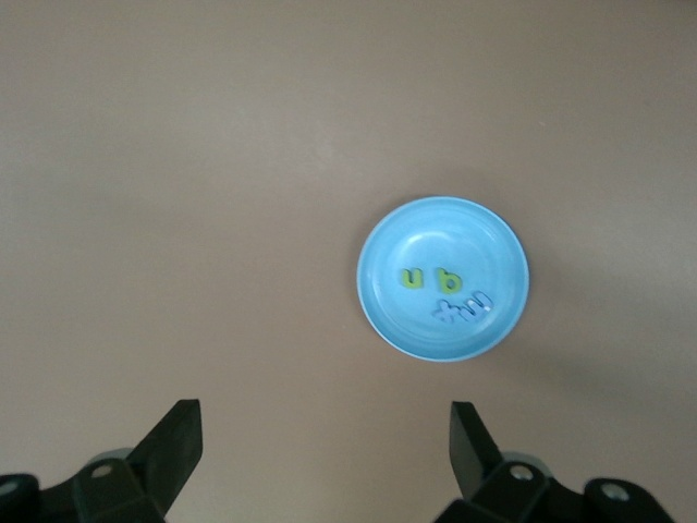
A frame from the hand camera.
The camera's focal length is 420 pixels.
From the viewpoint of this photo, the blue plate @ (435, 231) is 51.3 centimeters away.
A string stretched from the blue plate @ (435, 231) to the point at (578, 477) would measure 36.5 centimeters.
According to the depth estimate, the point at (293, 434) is 59.3 centimeters from the camera.
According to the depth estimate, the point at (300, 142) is 53.5 centimeters from the camera.
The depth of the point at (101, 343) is 62.7 centimeters.
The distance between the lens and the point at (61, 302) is 62.8 centimeters.
